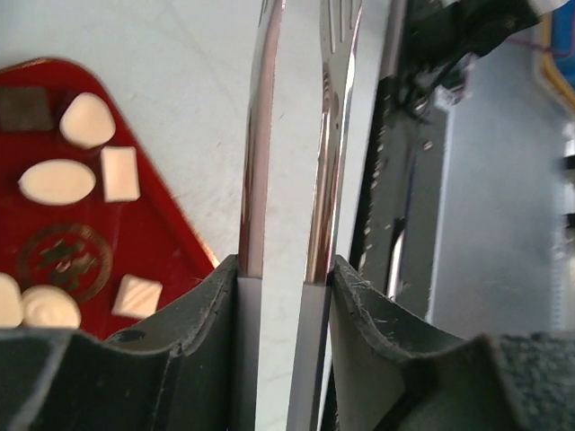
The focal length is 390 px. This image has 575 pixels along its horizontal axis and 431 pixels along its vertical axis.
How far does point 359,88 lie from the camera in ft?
1.453

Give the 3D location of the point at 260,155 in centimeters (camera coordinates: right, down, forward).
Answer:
(-0.9, -2.0, 12.8)

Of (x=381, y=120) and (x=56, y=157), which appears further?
(x=381, y=120)

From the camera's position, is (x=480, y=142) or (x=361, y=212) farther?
(x=480, y=142)

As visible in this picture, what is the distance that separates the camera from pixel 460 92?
1.821 feet

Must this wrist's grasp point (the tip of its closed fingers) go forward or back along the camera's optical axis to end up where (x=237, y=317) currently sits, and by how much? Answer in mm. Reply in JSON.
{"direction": "back", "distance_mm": 44}

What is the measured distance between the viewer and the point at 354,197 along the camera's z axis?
16.50 inches

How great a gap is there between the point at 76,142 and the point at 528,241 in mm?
661

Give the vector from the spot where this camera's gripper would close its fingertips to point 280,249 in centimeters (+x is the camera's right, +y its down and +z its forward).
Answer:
(-0.5, 1.3, 20.9)

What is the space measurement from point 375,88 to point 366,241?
18.5 centimetres

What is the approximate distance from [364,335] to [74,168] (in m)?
0.240

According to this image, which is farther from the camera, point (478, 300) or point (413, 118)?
point (478, 300)

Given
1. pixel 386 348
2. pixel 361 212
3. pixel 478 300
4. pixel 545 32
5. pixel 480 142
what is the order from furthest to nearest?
pixel 545 32
pixel 480 142
pixel 478 300
pixel 361 212
pixel 386 348

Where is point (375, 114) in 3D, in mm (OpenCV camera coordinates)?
(103, -119, 454)

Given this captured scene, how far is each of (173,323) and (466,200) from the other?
532mm

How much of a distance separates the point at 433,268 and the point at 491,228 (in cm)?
16.0

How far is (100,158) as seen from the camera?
267 mm

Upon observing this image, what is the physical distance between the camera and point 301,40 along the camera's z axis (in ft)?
1.312

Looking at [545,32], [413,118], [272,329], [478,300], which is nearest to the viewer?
[272,329]

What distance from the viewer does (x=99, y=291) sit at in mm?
267

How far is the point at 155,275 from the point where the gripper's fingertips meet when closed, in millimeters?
174

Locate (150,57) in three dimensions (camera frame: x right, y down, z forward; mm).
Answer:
(-109, -126, 308)

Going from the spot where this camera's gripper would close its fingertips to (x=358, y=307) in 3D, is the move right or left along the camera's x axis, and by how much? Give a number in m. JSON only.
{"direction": "right", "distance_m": 0.018}

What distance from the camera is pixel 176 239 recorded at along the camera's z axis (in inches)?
11.86

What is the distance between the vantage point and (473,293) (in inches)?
20.58

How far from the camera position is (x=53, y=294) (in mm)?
244

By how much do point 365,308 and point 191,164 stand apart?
25.4 cm
